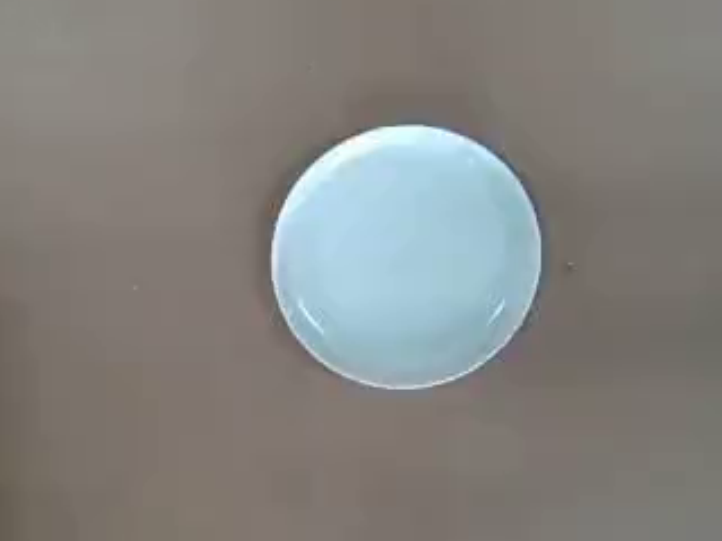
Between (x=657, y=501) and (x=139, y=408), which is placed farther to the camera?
(x=657, y=501)

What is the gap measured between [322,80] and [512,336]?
0.221 meters

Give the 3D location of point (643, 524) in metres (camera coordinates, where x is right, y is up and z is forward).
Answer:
(0.213, -0.193, 0.689)

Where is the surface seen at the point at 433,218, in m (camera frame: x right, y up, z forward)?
(0.048, 0.036, 0.621)

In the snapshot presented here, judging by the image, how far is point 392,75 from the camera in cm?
61.0

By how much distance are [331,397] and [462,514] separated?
138mm

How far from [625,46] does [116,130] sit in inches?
13.79

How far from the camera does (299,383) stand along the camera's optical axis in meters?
0.648

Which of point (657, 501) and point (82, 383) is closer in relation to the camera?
point (82, 383)

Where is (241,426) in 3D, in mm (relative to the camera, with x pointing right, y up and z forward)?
(-91, -118, 652)

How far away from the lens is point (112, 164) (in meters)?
0.607

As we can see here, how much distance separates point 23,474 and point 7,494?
2.2cm

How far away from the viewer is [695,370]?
26.24 inches

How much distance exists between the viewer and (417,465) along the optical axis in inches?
26.26

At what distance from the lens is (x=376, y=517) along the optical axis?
0.673 meters

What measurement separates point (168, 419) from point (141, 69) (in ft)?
0.841

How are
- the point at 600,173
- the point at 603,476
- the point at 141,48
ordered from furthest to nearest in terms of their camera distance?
1. the point at 603,476
2. the point at 600,173
3. the point at 141,48

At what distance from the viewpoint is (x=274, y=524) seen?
669 mm

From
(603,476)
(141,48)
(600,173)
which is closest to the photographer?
(141,48)

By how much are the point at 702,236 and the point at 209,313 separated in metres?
0.352

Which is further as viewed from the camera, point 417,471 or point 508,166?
point 417,471

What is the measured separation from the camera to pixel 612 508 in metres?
0.684

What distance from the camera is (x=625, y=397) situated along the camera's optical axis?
667 mm
